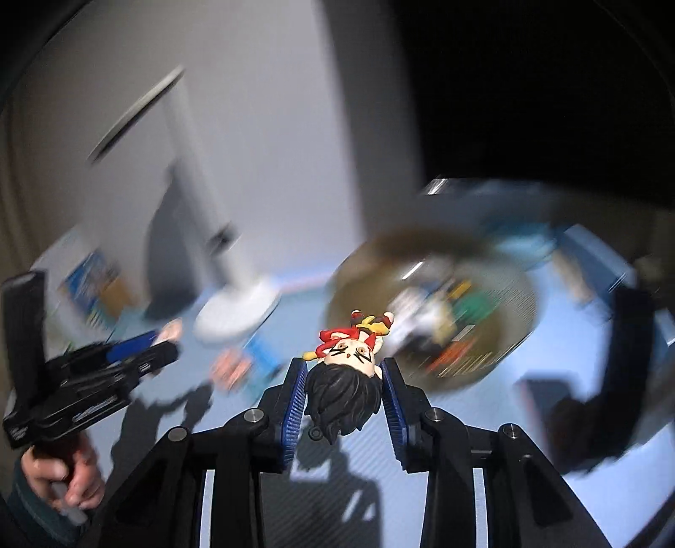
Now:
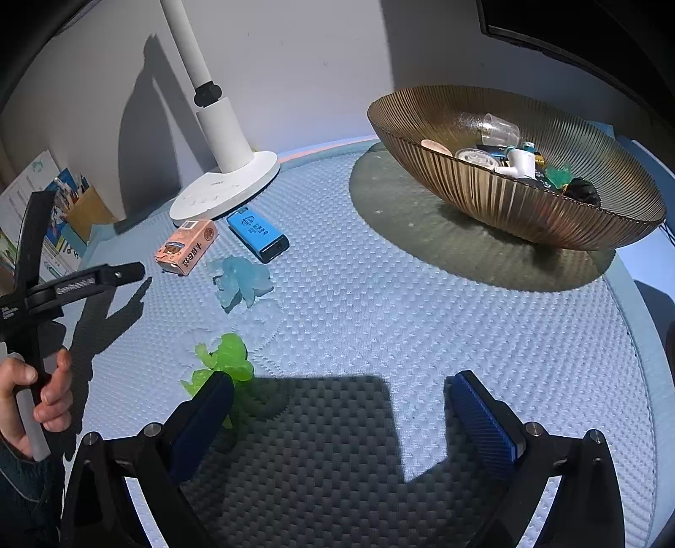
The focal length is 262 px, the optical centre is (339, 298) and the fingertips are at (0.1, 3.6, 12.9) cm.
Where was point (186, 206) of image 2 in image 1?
[210, 325]
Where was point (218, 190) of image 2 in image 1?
[234, 316]
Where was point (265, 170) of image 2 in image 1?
[269, 304]
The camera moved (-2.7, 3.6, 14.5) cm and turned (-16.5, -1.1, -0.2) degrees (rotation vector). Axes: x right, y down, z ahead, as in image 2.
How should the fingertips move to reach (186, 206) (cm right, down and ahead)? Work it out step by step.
In image 1: (210, 325)
Lens distortion: too large to triangulate
Depth by eye ≈ 25.9 cm
Right of the camera ≈ -18.2 cm
Down from the camera ≈ -10.9 cm
Offset = (right, down, depth) − fingertips = (-18.2, -10.9, 25.9) − (0.1, 3.6, 12.9) = (-18.3, -14.5, 13.0) cm
Would closing now pinch that exact spot? no
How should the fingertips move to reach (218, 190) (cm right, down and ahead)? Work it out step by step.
In image 1: (234, 316)
Lens distortion: too large to triangulate
Depth by eye ≈ 26.0 cm
Right of the camera ≈ -14.0 cm
Down from the camera ≈ -12.4 cm
Offset = (right, down, depth) − fingertips = (-14.0, -12.4, 26.0) − (0.1, 3.6, 12.9) = (-14.1, -16.0, 13.1) cm
Would closing now pinch that exact spot? no
